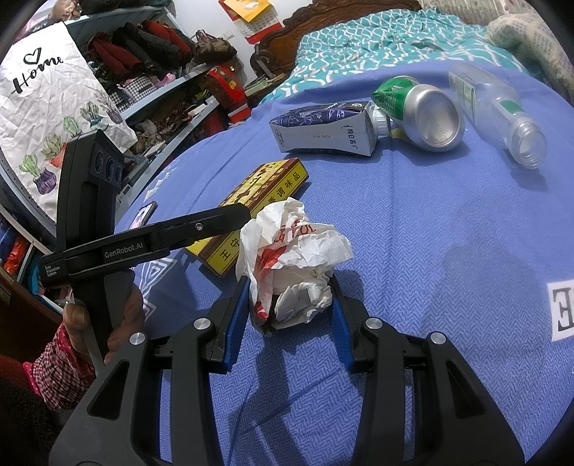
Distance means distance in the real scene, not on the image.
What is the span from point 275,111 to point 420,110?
15.14 inches

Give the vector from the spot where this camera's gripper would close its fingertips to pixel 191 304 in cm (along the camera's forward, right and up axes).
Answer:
(4.7, -8.6, -2.9)

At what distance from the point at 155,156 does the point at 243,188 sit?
3.902 ft

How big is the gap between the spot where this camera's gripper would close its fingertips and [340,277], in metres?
0.033

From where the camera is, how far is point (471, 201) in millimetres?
116

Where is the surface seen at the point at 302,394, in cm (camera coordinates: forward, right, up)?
(9.4, 0.8, -8.7)

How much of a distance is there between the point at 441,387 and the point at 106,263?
0.156 m

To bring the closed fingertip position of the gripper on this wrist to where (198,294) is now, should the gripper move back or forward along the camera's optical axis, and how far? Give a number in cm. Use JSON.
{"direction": "forward", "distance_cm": 5.1}

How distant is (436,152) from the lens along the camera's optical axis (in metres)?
0.161

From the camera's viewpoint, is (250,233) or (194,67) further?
(194,67)

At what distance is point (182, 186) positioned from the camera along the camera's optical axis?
15.70 inches

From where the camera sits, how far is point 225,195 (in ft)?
0.919

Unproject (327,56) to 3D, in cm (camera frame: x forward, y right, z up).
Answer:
(81.9, 20.0, 85.6)

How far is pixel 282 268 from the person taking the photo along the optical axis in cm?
10.1

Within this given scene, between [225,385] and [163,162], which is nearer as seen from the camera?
[225,385]

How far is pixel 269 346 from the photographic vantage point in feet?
0.400

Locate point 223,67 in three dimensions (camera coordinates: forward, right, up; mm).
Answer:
(1570, -580, 1508)

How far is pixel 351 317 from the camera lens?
0.264 ft

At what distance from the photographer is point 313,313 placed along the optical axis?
4.03 inches

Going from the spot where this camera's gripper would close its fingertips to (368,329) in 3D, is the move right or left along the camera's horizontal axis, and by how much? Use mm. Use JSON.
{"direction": "right", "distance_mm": 29}

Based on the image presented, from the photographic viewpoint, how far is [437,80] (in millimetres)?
246

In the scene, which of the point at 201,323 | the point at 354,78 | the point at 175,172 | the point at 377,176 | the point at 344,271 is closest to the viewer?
the point at 201,323

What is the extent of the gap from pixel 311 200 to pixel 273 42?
2165mm

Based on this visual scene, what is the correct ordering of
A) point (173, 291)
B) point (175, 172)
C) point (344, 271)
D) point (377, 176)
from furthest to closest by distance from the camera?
point (175, 172)
point (173, 291)
point (377, 176)
point (344, 271)

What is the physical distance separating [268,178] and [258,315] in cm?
12.5

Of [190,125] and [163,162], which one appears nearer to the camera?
[163,162]

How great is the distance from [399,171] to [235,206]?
13.8 centimetres
